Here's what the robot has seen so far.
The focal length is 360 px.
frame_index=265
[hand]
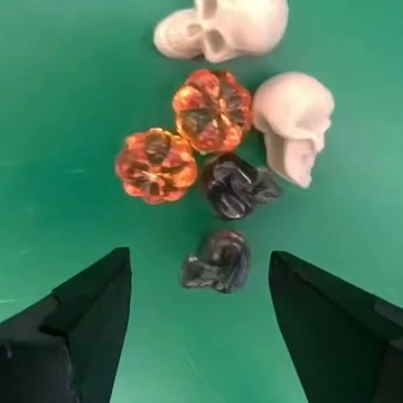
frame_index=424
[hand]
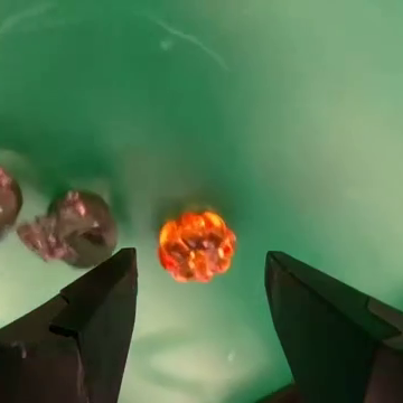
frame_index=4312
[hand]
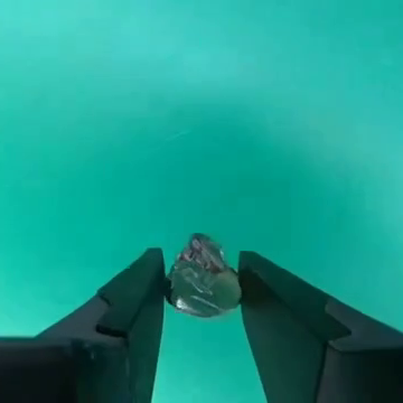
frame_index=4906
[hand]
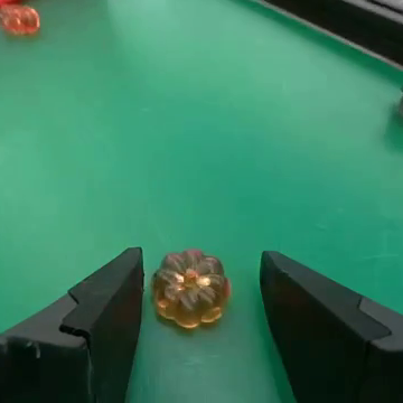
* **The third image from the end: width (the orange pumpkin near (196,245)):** 2.3cm.
